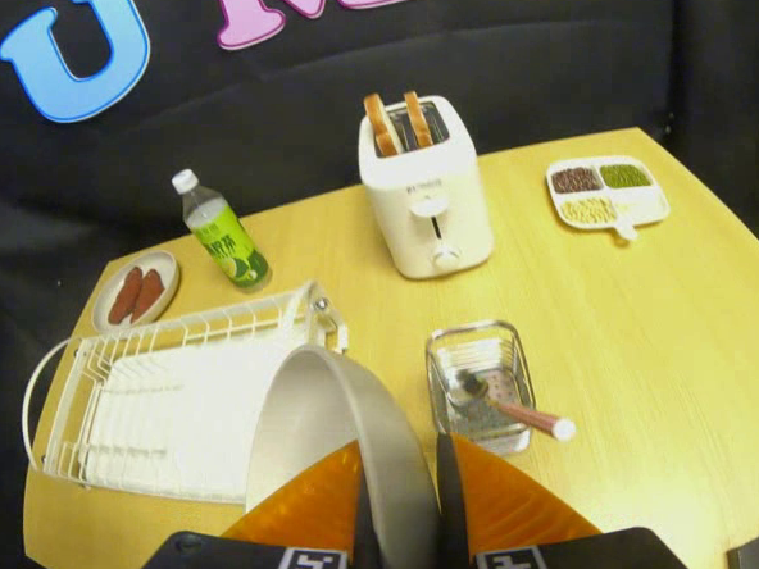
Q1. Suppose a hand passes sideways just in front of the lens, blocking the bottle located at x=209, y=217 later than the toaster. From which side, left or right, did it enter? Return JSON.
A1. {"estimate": "right"}

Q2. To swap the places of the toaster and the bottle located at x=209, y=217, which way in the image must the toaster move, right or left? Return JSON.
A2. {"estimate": "left"}

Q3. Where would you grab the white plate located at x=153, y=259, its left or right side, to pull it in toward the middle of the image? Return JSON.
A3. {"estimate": "right"}

